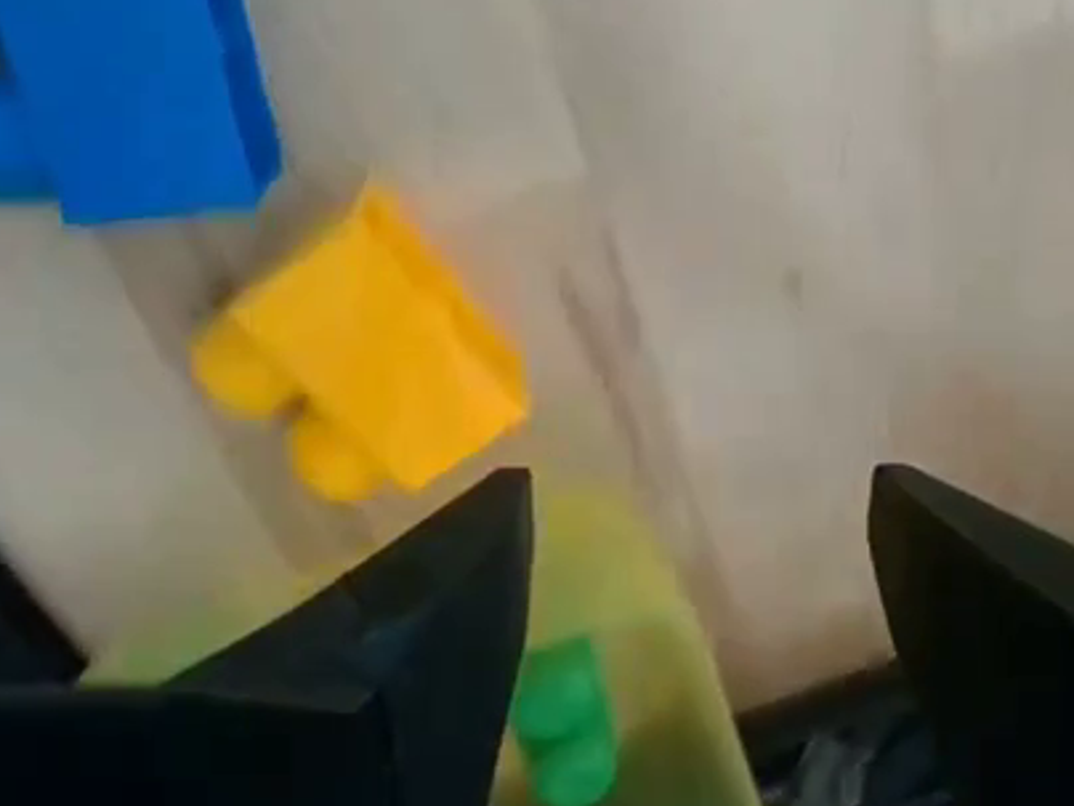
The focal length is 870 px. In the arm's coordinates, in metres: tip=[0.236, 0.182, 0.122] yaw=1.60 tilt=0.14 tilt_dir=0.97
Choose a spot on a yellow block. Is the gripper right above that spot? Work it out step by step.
Yellow block: at (354, 349)
Where the gripper would land: (616, 221)
Gap right in the picture ≈ -0.063 m
Gap up in the picture ≈ -0.017 m
Picture right, in the arm's axes = (cos(yaw), sin(yaw)) = (cos(1.60), sin(1.60)) = (-0.029, 1.000)
Picture up, in the arm's axes = (-sin(yaw), cos(yaw)) = (-1.000, -0.029)
Move = gap right × picture right + gap up × picture up = -0.063 × (-0.029, 1.000) + (-0.017) × (-1.000, -0.029) = (0.019, -0.063) m
Target = tip + move = (0.236, 0.182) + (0.019, -0.063) = (0.255, 0.119) m
Distance to move = √(0.019² + (-0.063)²) = 0.066 m
Lined up (within 0.02 m)? 0.066 ≥ 0.02, so no
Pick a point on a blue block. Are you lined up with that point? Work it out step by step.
Blue block: at (89, 43)
Where the gripper would land: (616, 221)
Gap right in the picture ≈ -0.102 m
Gap up in the picture ≈ 0.049 m
Picture right, in the arm's axes = (cos(yaw), sin(yaw)) = (cos(1.60), sin(1.60)) = (-0.029, 1.000)
Picture up, in the arm's axes = (-sin(yaw), cos(yaw)) = (-1.000, -0.029)
Move = gap right × picture right + gap up × picture up = -0.102 × (-0.029, 1.000) + 0.049 × (-1.000, -0.029) = (-0.046, -0.103) m
Target = tip + move = (0.236, 0.182) + (-0.046, -0.103) = (0.190, 0.079) m
Distance to move = √((-0.046)² + (-0.103)²) = 0.113 m
Lined up (within 0.02 m)? 0.113 ≥ 0.02, so no
